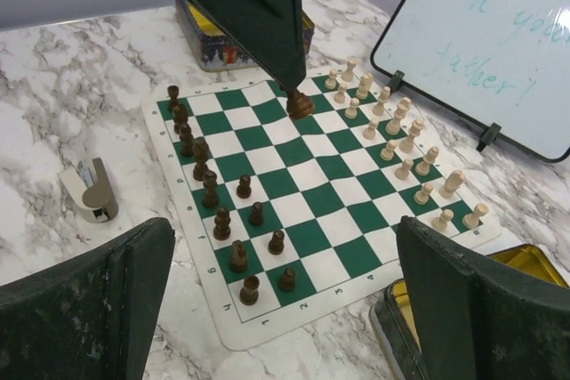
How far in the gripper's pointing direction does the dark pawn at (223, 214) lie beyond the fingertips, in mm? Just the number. 118
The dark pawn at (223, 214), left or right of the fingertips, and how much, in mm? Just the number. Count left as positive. 61
